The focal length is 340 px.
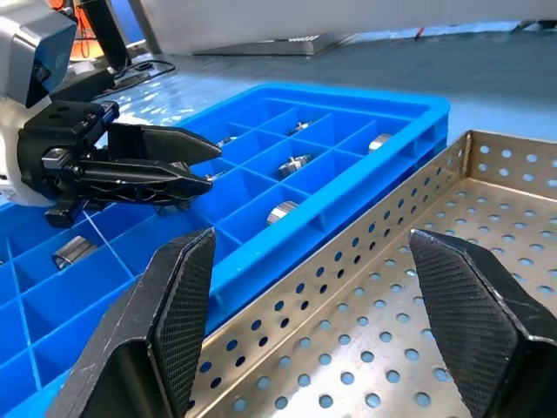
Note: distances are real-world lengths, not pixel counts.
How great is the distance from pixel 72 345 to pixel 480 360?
0.18 metres

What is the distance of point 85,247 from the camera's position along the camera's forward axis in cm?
23.6

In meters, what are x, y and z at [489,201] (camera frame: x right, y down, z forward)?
(0.149, -0.007, 0.235)

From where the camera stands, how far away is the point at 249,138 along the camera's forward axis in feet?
1.07

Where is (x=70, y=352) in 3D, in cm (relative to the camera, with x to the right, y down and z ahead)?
(-10.5, 7.3, 17.5)

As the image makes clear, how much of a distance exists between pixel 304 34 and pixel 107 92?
1.744 feet

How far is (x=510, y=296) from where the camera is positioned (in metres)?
0.07

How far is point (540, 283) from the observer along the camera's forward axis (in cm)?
17.8

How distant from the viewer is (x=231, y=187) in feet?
0.88

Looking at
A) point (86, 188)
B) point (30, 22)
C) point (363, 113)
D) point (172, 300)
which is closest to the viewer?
point (172, 300)

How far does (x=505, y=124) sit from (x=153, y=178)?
1.006 feet

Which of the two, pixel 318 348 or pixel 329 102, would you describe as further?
pixel 329 102

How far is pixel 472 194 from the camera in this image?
24.6 cm

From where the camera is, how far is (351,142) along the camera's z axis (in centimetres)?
27.3

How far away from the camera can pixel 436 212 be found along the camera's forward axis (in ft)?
0.79

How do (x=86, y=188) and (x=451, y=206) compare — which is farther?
(x=451, y=206)

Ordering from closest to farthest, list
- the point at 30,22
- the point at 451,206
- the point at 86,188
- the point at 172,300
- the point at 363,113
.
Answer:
the point at 172,300 → the point at 30,22 → the point at 86,188 → the point at 451,206 → the point at 363,113

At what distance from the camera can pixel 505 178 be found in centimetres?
24.1

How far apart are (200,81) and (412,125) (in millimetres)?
622

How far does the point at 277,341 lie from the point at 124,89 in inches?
35.02

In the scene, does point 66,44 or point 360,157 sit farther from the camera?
point 360,157

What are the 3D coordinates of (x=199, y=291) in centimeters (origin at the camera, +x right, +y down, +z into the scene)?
(-1.9, 2.0, 8.7)

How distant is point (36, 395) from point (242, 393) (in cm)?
8.6
